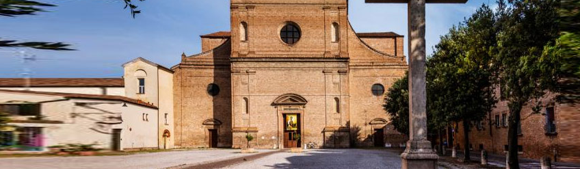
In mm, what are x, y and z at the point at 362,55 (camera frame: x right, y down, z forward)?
(7300, -2964, 50947)

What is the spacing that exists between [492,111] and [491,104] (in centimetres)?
1219

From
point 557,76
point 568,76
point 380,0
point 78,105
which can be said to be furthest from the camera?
point 557,76

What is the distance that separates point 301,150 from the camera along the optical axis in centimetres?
3973

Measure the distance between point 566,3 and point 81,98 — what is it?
545 centimetres

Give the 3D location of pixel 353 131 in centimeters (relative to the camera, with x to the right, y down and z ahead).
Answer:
(619, 453, 4941)

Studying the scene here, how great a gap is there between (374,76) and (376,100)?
7.93ft

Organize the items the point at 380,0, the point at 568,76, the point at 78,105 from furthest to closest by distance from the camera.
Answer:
the point at 380,0 → the point at 568,76 → the point at 78,105

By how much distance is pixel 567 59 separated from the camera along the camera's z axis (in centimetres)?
564

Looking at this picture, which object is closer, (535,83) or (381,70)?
(535,83)

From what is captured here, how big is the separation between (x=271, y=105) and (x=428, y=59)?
2225 cm

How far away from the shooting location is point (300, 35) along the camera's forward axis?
4995cm

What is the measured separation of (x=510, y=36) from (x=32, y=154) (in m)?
14.0

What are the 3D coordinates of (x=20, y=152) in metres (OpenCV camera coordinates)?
(-1.03, 0.26, 2.06)

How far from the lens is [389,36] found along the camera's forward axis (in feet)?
196

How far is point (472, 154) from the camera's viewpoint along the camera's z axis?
34.6 meters

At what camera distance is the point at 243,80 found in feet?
159

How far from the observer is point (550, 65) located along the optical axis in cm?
1225

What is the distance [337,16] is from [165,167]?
106 ft

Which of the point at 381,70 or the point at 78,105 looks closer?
the point at 78,105

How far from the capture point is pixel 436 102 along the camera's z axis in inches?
1077

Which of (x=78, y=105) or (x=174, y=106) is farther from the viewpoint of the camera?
(x=174, y=106)

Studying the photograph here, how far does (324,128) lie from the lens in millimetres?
48074
